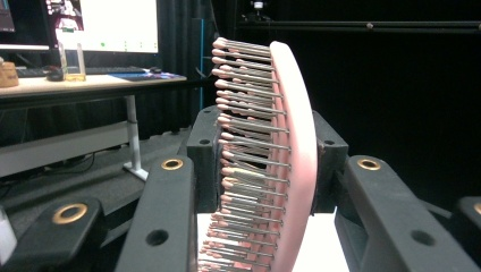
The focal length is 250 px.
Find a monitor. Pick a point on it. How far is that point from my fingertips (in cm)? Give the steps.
Where the fingertips would meet: pixel (262, 140), depth ≈ 11.2 cm
Monitor: pixel (114, 24), depth ≈ 139.5 cm
Forward = object depth − fingertip depth = 139.5 − 11.2 = 128.3 cm
Right of the fingertips ≈ -73.1 cm
Down from the fingertips ≈ -64.1 cm
Total distance = √(forward² + right² + down²) = √(128.3² + (-73.1)² + (-64.1)²) = 161.0 cm
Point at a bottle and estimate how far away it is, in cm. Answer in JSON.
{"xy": [73, 62], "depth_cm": 103.3}
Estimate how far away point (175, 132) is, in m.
2.51
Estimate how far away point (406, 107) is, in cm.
95.7
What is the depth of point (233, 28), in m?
1.29
